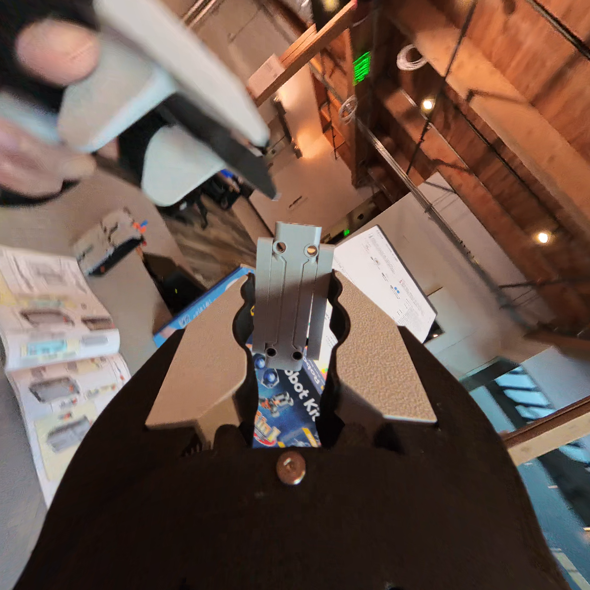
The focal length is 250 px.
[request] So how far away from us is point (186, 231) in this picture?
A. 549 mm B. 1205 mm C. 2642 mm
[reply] C
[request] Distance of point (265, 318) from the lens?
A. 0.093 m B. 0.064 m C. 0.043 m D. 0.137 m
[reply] D
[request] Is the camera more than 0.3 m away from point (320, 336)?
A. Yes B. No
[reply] B
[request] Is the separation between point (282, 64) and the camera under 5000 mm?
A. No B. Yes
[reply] B
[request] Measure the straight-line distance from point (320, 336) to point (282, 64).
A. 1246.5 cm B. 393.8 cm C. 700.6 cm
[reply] B
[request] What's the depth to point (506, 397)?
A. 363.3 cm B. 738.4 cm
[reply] A
